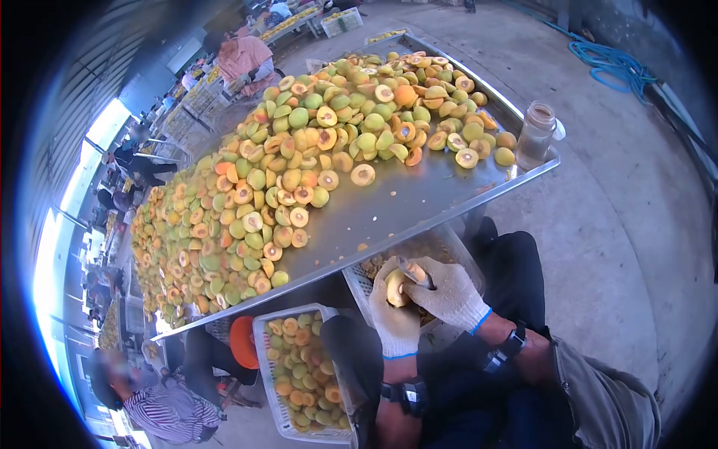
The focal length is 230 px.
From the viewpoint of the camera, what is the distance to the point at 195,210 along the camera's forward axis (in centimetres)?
63.7

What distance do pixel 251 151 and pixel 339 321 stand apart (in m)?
0.56

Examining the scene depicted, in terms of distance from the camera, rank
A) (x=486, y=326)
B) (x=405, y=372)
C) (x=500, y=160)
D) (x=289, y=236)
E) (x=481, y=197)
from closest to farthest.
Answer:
(x=486, y=326)
(x=405, y=372)
(x=481, y=197)
(x=500, y=160)
(x=289, y=236)

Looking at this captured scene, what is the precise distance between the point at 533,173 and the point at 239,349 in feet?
4.33

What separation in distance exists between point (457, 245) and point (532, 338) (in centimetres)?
41.0

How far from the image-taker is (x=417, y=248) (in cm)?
92.2

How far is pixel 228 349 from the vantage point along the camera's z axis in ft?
3.12

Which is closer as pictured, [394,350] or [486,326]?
[486,326]

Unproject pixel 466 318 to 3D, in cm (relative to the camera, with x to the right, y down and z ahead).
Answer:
(13.0, 13.1, 31.0)

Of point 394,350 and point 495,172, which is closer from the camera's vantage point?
point 394,350

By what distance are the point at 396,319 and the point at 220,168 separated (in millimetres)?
691

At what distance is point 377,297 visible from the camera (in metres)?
0.35

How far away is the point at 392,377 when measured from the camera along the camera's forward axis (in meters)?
0.33

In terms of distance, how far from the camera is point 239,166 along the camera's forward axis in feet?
1.98

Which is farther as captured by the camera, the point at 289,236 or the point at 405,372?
the point at 289,236

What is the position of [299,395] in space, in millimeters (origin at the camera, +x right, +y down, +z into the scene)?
(-310, 628, 678)

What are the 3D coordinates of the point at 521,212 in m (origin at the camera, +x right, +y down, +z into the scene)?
(0.648, -0.086, 0.910)

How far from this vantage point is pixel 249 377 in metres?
0.95

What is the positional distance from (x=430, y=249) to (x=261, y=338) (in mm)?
766

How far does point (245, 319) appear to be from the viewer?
0.89 meters

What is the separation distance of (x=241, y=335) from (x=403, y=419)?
0.90 meters

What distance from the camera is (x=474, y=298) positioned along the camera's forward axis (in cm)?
32.3

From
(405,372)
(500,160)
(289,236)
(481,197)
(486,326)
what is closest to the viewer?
(486,326)
